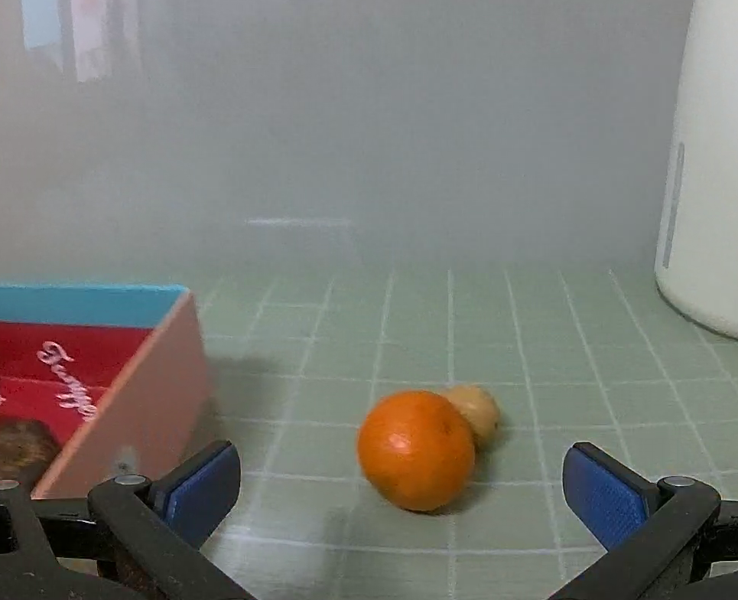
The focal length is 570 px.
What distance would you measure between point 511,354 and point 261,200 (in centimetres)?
22.8

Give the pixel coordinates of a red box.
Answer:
[128,396]

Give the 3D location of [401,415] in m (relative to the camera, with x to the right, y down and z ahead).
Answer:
(0.011, 0.038, 0.185)

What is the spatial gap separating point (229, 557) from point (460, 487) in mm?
83

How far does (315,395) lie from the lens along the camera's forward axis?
261 millimetres

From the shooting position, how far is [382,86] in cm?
37.1

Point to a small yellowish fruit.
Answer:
(476, 412)

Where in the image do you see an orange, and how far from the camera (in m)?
(417, 450), 0.178 m

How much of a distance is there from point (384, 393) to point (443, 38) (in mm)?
239

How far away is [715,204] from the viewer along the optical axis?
26.4cm

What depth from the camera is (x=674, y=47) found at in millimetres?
324

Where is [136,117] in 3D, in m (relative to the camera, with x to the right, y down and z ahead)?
(-0.182, -0.141, 0.404)

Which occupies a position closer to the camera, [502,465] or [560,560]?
[560,560]

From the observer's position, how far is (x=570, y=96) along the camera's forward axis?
353mm

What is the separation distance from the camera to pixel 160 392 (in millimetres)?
202

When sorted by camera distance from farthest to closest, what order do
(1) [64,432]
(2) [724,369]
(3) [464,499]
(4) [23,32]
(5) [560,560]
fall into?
1. (4) [23,32]
2. (2) [724,369]
3. (1) [64,432]
4. (3) [464,499]
5. (5) [560,560]

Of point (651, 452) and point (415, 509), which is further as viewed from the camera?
point (651, 452)

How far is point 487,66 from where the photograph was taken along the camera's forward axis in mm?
354

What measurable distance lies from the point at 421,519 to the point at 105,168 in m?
0.380

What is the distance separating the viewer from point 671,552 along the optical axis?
0.069 metres
